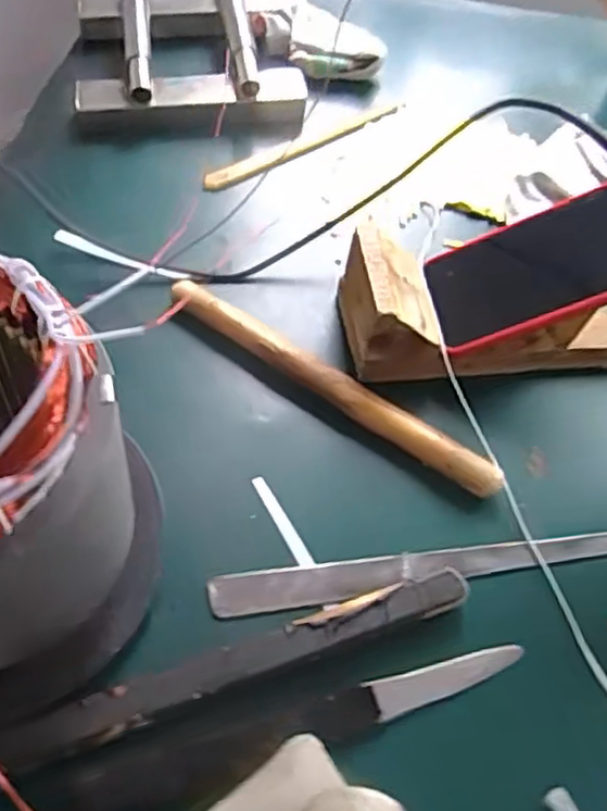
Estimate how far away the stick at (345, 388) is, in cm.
47.1
